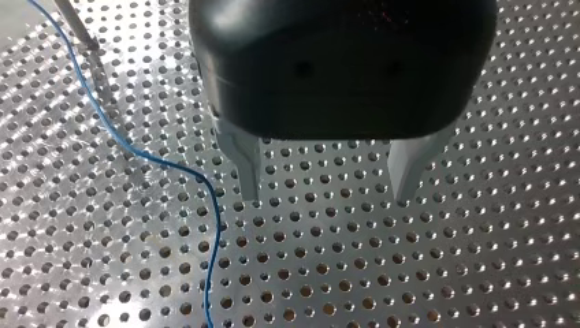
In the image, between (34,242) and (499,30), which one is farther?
(499,30)

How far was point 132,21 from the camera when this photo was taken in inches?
15.87

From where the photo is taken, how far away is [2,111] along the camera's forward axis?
1.184ft

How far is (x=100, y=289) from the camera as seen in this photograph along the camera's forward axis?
30.0 centimetres

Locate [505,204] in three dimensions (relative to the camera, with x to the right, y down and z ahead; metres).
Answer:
(0.163, 0.021, 0.323)

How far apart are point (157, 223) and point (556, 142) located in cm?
32.9

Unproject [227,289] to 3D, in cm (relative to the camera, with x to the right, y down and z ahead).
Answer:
(-4.8, 8.1, 29.9)

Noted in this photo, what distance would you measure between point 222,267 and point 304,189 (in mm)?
87

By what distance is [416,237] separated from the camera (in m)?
0.32

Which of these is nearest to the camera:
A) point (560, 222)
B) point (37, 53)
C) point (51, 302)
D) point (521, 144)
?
point (51, 302)

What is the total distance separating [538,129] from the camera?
1.151 ft

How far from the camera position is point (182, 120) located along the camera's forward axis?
1.173ft

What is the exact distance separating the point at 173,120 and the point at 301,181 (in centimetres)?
12.3

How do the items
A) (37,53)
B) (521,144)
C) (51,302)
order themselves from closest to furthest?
(51,302) → (521,144) → (37,53)

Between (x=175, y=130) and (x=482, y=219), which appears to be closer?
(x=482, y=219)

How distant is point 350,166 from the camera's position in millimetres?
338

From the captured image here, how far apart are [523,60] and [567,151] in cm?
9.4

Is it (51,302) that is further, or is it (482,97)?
(482,97)

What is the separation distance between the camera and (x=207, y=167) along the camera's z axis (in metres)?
0.34

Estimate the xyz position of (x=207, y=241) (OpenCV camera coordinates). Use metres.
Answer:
(-0.066, 0.048, 0.313)

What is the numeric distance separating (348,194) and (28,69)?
0.31m

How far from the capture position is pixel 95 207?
0.33 meters
